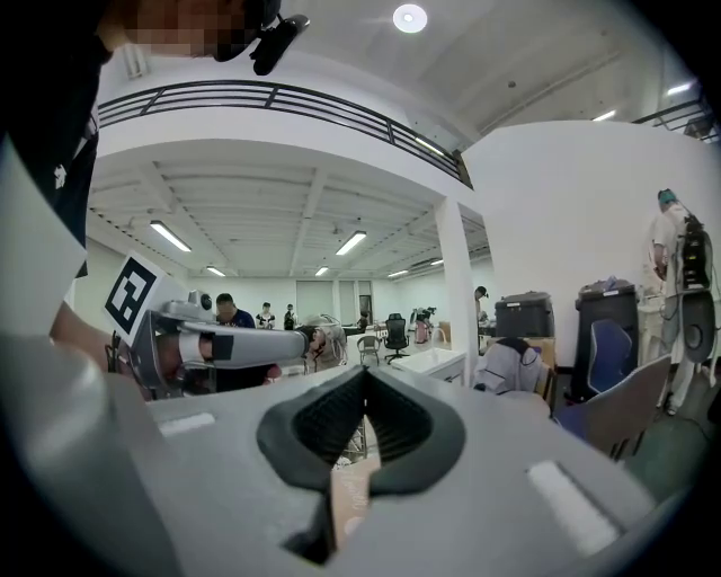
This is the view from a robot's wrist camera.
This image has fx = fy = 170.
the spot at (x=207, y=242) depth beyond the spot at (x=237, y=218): 1.8 ft
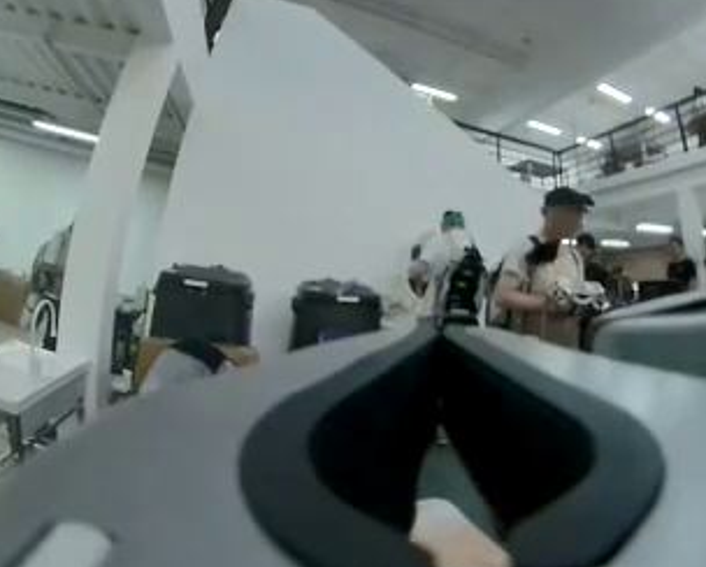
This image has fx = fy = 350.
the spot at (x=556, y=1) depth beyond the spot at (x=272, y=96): 3.3 ft
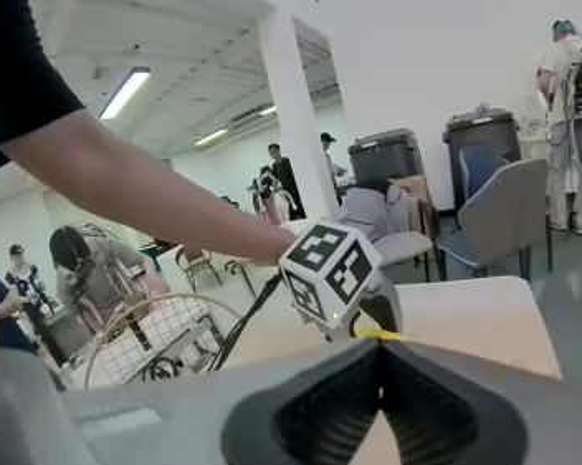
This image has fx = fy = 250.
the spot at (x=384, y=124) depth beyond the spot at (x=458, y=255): 5.0 ft
